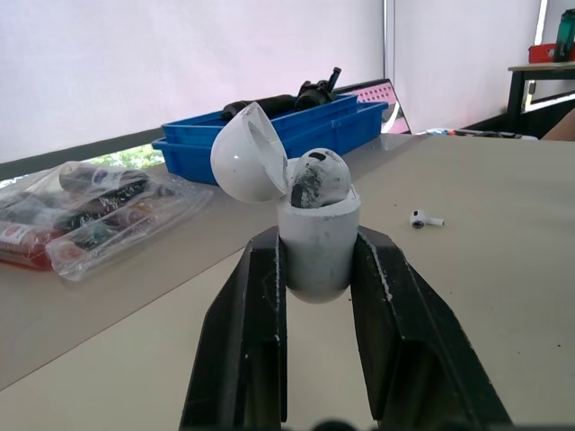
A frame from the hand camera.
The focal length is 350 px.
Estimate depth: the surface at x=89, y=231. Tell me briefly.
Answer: 320 mm, roughly.
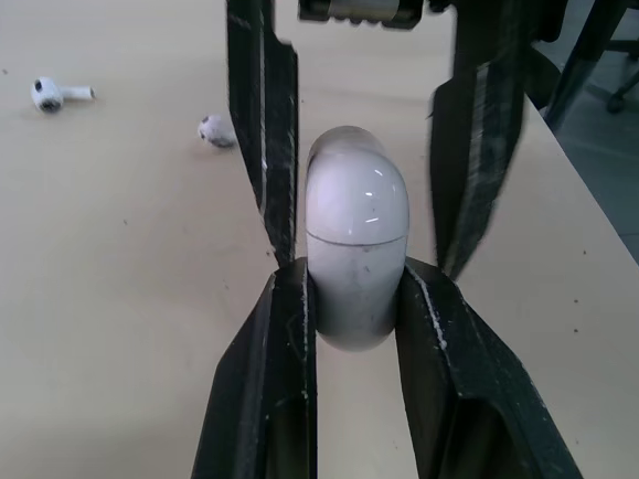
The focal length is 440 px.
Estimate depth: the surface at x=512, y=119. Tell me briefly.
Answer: 95 mm, roughly.
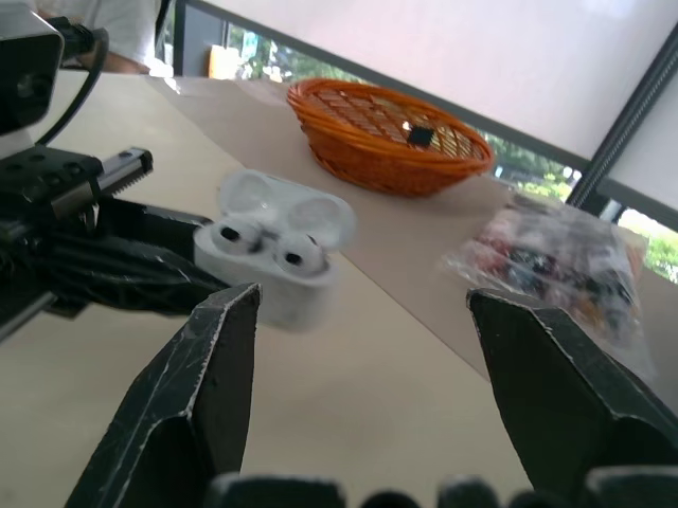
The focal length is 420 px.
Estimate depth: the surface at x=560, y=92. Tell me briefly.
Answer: 739 mm, roughly.
